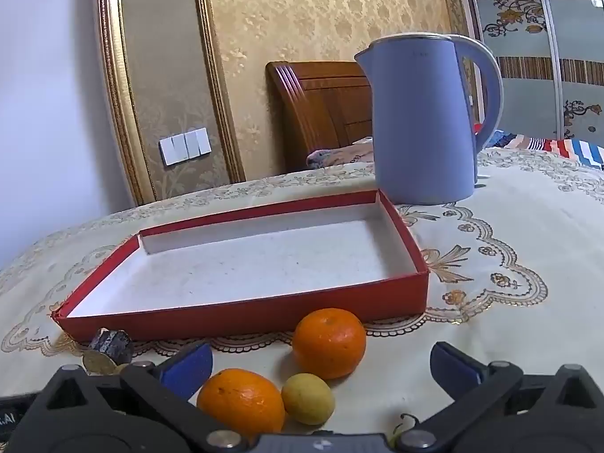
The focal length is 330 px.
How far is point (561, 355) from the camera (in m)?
0.161
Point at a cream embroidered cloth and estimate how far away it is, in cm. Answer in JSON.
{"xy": [561, 263], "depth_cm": 24.8}
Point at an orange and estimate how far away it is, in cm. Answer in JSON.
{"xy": [329, 341], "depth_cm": 18.0}
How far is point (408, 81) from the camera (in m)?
0.369
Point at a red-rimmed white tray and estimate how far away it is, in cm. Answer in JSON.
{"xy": [255, 269], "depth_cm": 32.4}
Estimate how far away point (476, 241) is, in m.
0.308
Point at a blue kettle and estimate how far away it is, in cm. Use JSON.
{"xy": [425, 143], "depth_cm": 39.6}
